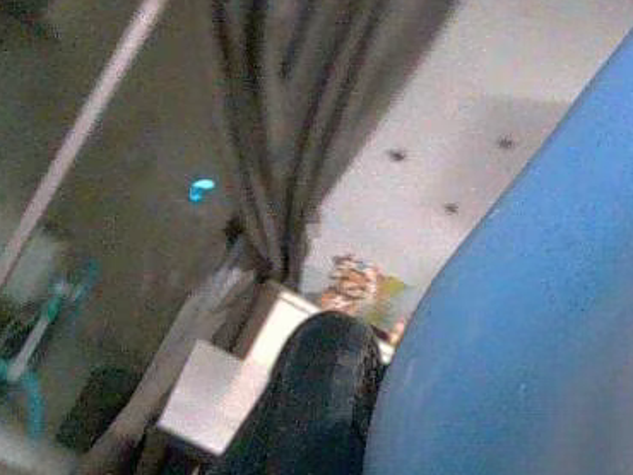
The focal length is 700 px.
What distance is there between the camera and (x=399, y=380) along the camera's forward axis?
59 mm

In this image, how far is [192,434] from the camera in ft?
2.694

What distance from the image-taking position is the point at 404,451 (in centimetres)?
5.7

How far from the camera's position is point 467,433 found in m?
0.054
